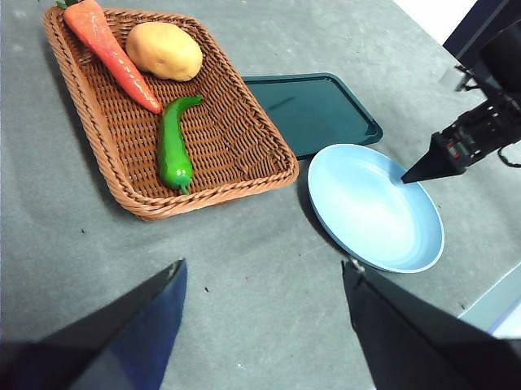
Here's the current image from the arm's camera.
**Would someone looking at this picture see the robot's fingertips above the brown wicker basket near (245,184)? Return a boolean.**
False.

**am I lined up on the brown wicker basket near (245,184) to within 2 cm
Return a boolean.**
false

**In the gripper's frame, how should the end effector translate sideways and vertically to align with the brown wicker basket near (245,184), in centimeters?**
The sideways and vertical offset from the gripper's axis to the brown wicker basket near (245,184) is 2.0 cm left and 4.1 cm down.

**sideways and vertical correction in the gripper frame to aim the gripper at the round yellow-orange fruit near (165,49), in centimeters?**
Move the gripper 11.8 cm left and 8.0 cm up.

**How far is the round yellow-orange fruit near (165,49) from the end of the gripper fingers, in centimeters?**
Distance is 37.8 cm.

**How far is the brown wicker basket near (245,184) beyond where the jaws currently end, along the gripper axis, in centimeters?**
About 21.8 cm.

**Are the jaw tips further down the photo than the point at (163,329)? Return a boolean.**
False.

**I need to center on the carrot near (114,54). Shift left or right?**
Pretty sure it's left.

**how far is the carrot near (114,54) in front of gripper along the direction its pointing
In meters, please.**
Something like 0.316 m.

